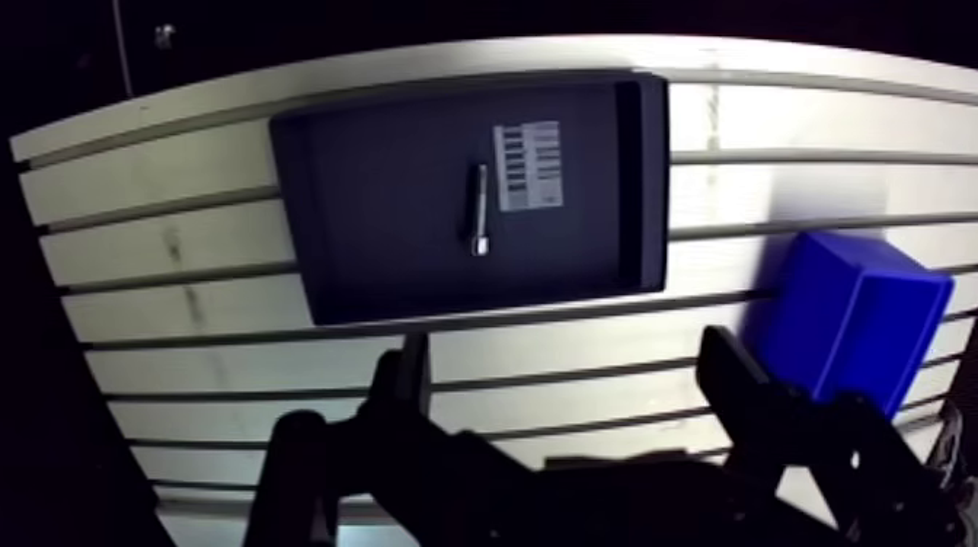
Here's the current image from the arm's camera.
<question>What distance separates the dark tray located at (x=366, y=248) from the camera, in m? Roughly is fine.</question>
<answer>0.33 m</answer>
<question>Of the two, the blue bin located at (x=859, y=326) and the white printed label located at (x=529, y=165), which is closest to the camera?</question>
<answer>the white printed label</answer>
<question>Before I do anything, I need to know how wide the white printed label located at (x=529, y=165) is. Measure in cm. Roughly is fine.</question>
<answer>4 cm</answer>
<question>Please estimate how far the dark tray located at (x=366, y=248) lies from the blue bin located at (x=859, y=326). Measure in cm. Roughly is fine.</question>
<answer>37 cm</answer>
